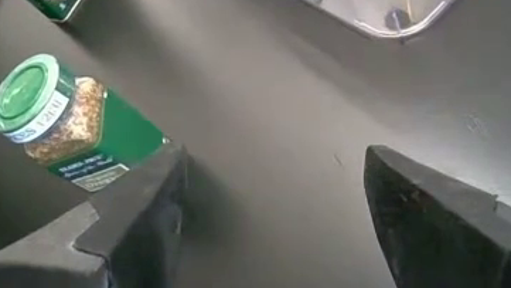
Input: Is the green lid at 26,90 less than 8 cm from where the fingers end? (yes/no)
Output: no
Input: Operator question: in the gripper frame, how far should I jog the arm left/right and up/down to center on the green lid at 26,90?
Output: 11.8 cm left, 2.8 cm down
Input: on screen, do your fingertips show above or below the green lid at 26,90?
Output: below
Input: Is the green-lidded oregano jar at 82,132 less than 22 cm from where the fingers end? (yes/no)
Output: yes
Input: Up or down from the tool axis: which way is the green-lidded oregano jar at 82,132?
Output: down
